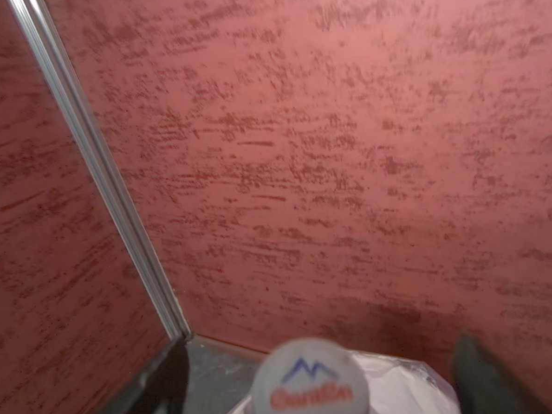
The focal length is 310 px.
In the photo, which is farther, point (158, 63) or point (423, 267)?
point (158, 63)

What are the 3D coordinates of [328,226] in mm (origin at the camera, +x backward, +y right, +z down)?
(-479, 82, 26)

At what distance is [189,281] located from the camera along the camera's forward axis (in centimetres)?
75.6

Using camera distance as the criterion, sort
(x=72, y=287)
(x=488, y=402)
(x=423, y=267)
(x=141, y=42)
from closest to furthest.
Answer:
(x=488, y=402), (x=423, y=267), (x=141, y=42), (x=72, y=287)

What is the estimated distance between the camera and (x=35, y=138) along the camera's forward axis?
0.58 m

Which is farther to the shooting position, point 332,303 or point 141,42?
point 332,303

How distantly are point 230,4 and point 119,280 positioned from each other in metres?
0.58

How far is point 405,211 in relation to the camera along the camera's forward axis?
0.40 meters

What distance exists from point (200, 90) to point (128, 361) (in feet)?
1.96

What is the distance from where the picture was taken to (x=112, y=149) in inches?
25.35

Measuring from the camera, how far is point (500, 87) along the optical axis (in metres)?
0.28

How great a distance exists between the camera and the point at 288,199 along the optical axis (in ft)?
1.61

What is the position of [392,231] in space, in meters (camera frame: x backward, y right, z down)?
(-0.427, 0.165, 0.032)

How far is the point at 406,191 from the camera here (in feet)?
1.27

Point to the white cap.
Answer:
(310, 392)

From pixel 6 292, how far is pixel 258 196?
0.42 m

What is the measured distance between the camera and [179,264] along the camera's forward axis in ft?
2.42

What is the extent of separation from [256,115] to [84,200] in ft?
1.36
